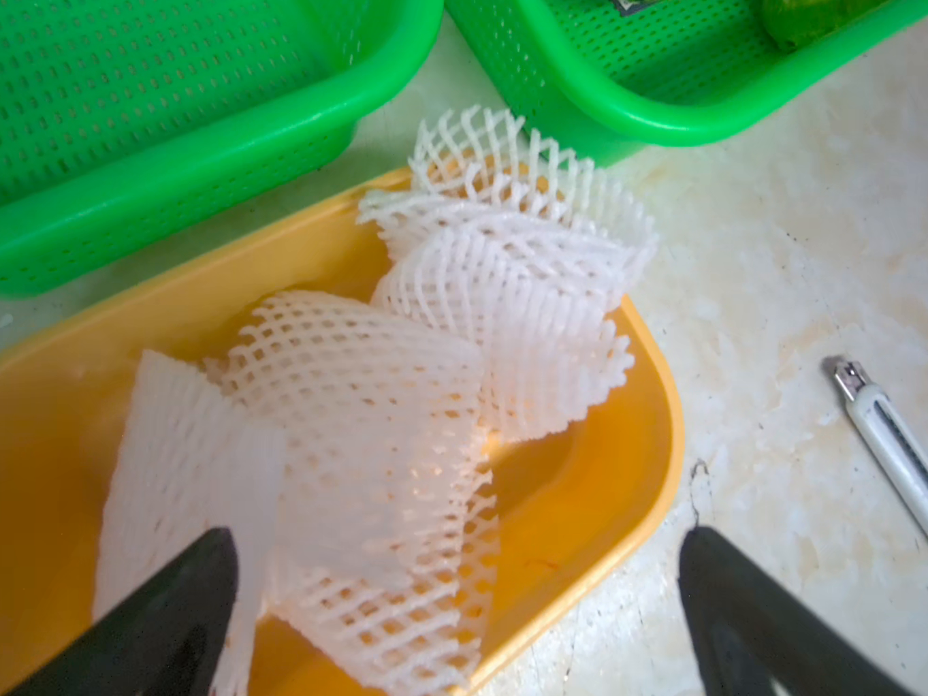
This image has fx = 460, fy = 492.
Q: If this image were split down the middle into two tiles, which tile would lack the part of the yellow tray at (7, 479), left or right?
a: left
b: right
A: b
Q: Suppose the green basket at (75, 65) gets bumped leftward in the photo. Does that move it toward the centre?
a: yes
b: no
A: b
